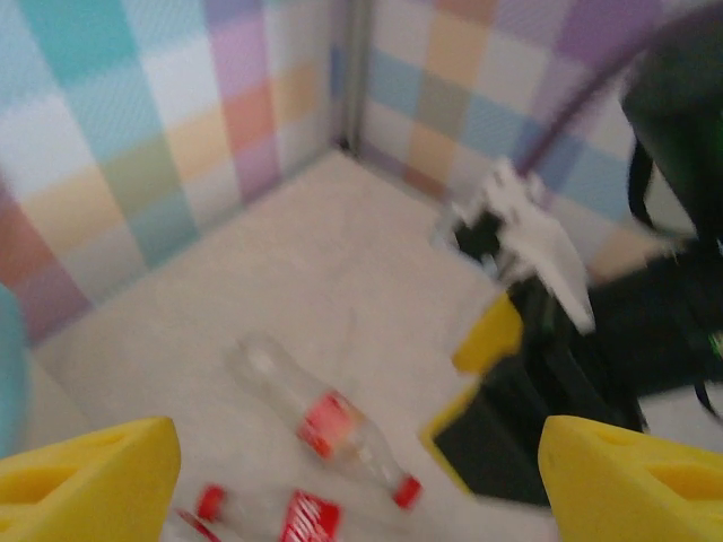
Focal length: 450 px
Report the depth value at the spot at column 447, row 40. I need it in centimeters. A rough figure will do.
Roughly 62 centimeters

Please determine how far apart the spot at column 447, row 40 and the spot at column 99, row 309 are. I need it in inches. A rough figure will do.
Roughly 23 inches

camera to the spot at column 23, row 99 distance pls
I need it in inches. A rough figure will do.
Roughly 16 inches

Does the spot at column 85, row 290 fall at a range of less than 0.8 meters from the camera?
Yes

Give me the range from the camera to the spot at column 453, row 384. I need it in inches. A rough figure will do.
Roughly 21 inches

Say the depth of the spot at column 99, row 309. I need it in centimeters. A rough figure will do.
Roughly 56 centimeters

